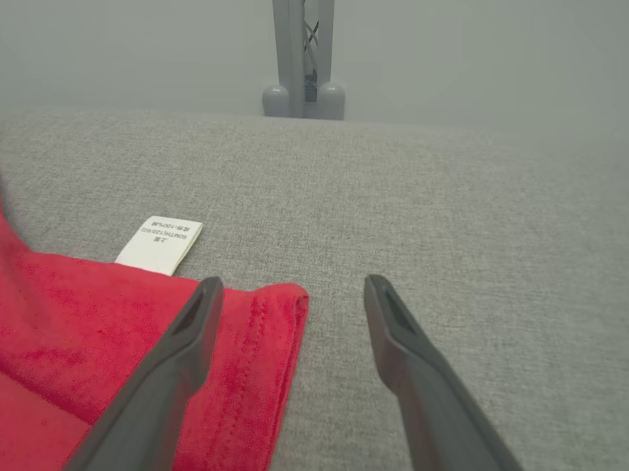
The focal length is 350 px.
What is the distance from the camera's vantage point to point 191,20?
0.44m

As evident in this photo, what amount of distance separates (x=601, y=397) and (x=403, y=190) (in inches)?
4.17

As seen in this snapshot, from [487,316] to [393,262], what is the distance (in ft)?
0.12

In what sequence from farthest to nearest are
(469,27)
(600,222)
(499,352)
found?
1. (469,27)
2. (600,222)
3. (499,352)

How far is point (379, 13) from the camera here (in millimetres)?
426

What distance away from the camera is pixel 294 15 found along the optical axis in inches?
16.98

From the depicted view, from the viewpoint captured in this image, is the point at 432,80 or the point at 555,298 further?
the point at 432,80

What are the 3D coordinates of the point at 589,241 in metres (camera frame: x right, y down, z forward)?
(0.113, 0.003, 0.151)

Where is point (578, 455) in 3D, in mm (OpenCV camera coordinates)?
(74, 62, 97)

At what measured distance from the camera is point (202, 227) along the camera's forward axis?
0.15 metres

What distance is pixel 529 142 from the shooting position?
203 millimetres

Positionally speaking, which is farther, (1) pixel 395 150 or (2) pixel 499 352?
(1) pixel 395 150

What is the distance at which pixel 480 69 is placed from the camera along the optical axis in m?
0.46

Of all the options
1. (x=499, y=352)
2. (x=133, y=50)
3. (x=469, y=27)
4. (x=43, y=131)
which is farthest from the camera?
(x=133, y=50)

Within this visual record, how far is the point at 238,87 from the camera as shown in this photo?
0.50 meters

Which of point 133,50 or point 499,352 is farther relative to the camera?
point 133,50

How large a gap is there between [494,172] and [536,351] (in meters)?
0.10

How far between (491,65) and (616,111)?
0.574 ft

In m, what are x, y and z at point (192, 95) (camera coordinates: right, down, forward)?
(-0.180, -0.205, 0.514)

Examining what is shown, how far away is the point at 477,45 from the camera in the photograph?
0.44 metres

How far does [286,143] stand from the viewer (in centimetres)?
19.9

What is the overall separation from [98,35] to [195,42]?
0.435 ft

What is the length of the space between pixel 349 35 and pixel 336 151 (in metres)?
0.33
